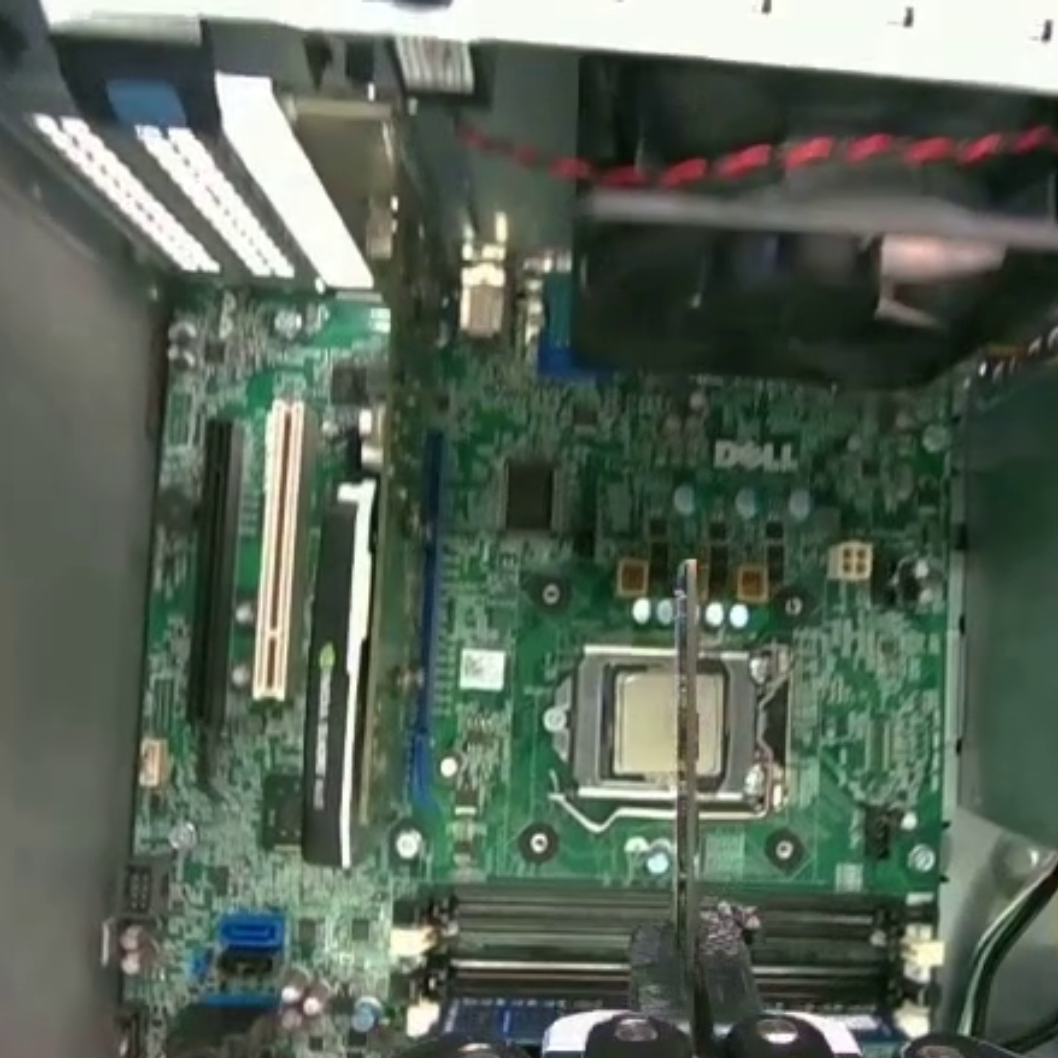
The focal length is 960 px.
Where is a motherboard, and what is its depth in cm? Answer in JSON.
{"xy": [435, 512], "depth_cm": 28.6}
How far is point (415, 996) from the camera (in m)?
0.27
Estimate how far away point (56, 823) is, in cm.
24.5
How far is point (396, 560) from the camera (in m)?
0.23
